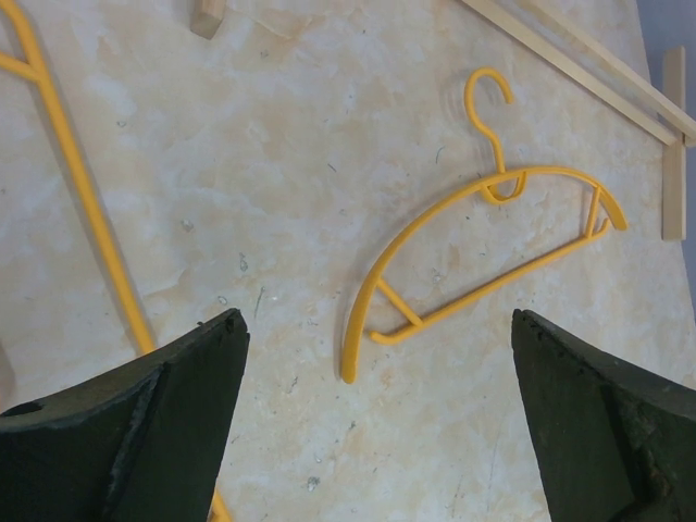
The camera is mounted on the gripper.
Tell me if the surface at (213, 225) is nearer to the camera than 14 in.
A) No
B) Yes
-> B
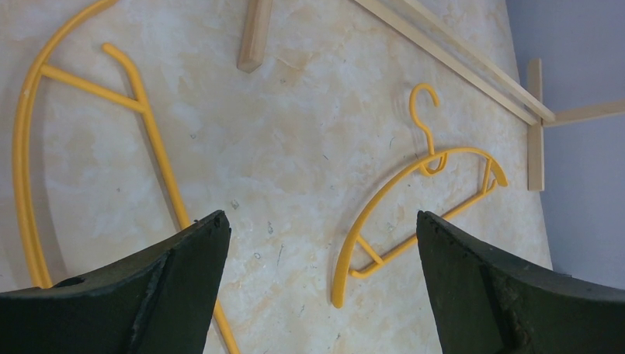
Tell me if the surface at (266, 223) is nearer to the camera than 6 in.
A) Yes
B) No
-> B
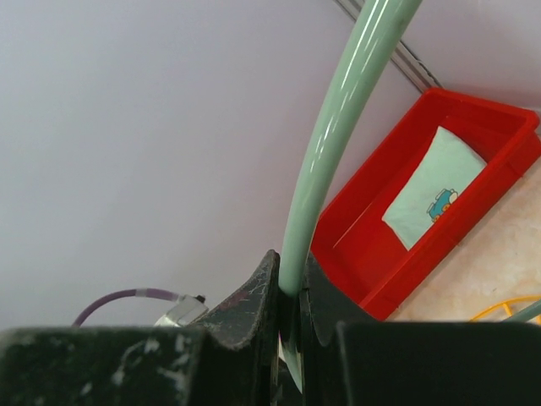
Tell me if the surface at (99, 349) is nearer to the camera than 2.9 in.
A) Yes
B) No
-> A
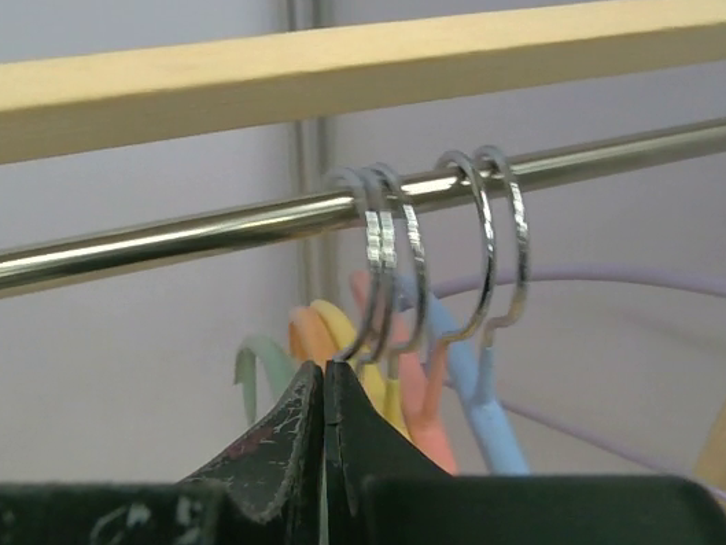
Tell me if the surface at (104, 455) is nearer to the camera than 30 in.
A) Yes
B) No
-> A
